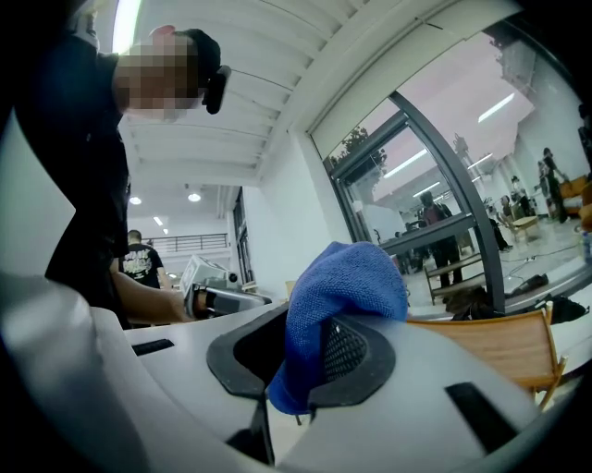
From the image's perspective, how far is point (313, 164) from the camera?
1.29m

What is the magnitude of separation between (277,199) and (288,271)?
0.92 metres

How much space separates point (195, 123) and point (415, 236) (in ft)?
8.22

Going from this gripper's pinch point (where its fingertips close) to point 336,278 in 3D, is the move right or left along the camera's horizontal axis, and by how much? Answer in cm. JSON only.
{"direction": "right", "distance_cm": 2.7}

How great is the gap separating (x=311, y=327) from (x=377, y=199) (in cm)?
118.1

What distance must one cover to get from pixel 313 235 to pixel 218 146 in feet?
6.10

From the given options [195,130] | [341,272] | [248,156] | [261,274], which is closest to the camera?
[341,272]

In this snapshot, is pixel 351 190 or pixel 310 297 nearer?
pixel 310 297

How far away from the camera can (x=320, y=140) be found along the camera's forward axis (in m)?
1.36

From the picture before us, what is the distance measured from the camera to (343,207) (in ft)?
4.11

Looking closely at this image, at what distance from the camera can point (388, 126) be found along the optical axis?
79.9 centimetres

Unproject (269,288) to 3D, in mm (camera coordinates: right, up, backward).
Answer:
(-536, -889, -2221)

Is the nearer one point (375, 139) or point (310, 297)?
point (310, 297)

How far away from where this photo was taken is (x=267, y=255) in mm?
2174

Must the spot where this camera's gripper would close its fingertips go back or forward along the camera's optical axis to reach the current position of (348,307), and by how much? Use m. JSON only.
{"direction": "back", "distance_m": 0.027}

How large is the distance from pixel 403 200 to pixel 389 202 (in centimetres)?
10.9

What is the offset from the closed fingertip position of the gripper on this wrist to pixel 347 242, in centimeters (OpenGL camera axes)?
(38.9, -0.5, -103.2)

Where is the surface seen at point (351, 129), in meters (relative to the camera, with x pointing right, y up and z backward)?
(0.447, 0.945, -1.031)

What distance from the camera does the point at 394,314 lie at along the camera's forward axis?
0.234ft

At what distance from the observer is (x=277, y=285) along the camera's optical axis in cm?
196.6

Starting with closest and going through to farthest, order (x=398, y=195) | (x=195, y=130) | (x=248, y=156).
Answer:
1. (x=398, y=195)
2. (x=195, y=130)
3. (x=248, y=156)

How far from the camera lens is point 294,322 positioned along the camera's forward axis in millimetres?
85

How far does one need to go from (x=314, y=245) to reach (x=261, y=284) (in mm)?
1825

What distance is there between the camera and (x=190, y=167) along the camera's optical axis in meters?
1.67

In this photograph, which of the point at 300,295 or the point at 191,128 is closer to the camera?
the point at 300,295

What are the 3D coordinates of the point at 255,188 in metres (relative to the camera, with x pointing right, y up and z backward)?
(-0.869, 0.887, -2.501)

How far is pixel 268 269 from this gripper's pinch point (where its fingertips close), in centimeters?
220.1
